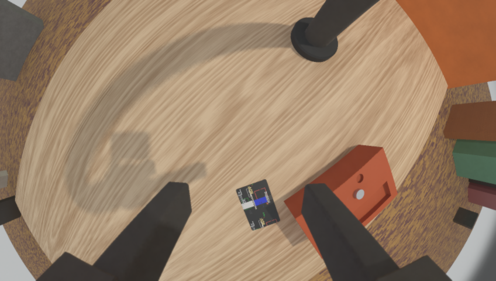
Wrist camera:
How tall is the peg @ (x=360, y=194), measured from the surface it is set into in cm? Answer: 0.7 cm
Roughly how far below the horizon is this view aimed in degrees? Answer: 86 degrees
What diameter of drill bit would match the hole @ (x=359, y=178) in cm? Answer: 1.4 cm
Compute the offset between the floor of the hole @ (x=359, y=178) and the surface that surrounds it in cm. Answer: 0.6 cm
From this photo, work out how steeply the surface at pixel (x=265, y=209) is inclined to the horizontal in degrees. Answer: 0 degrees
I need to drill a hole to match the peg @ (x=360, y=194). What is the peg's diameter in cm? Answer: 1.6 cm
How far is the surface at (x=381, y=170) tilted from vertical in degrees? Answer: 90 degrees
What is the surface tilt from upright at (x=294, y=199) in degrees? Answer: 0 degrees
